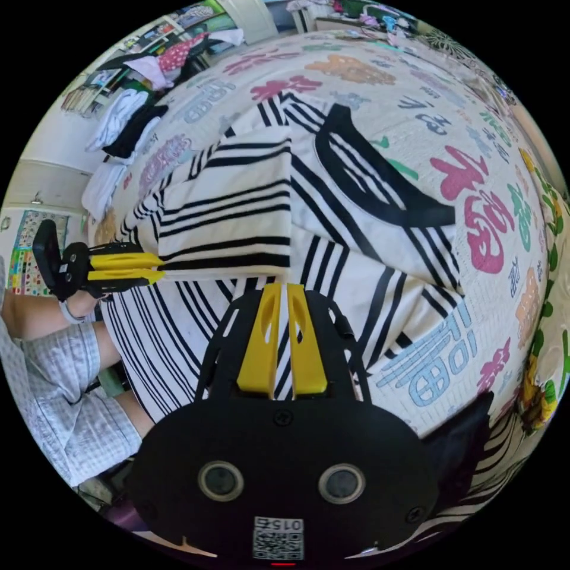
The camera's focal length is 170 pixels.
**Question:** Pick the nearer of the point at (x=379, y=253) and the point at (x=322, y=346).
**Answer:** The point at (x=322, y=346).

**Question:** Pick the nearer of the point at (x=240, y=166) and the point at (x=162, y=369).
**Answer:** The point at (x=240, y=166).

**Question:** Pick the nearer of the point at (x=204, y=237) and the point at (x=352, y=180).
**Answer:** The point at (x=352, y=180).

**Question:** At what distance from the camera does the point at (x=211, y=155) appear?
**Answer:** 18.6 centimeters.

